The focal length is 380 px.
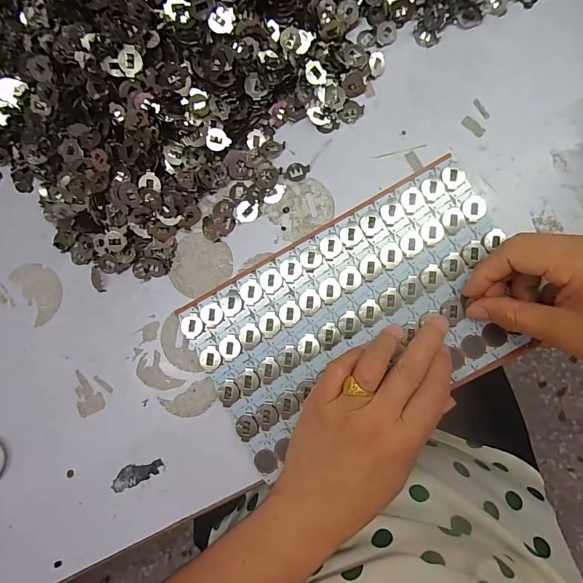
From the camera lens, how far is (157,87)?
0.29 meters

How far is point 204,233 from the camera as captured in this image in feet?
1.03

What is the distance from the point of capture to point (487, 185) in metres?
0.30

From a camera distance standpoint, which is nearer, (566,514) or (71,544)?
(71,544)

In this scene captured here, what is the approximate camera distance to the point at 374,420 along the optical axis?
24.8 centimetres

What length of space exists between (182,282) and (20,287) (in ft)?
0.47

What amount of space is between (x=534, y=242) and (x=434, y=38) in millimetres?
194

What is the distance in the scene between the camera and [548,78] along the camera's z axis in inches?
11.85

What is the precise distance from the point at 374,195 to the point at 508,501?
0.29m

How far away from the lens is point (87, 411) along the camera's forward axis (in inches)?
12.38

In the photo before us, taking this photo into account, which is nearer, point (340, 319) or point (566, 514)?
point (340, 319)

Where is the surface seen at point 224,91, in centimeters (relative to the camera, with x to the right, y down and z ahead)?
(-5.3, -15.6, 29.5)

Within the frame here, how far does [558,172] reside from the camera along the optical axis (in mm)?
293

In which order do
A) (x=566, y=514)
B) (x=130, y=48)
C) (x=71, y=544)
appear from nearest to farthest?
1. (x=130, y=48)
2. (x=71, y=544)
3. (x=566, y=514)

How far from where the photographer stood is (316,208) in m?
0.31

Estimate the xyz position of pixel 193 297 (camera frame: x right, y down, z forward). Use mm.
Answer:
(-81, 5, 311)

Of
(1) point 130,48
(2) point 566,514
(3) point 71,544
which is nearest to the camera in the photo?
(1) point 130,48

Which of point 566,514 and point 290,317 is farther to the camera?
point 566,514

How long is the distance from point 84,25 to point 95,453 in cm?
33.2

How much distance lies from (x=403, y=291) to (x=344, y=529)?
0.17 meters

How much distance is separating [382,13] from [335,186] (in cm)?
14.8

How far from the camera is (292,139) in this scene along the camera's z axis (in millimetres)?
313

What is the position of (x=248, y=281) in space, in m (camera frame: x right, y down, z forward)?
(-0.034, -0.008, 0.302)
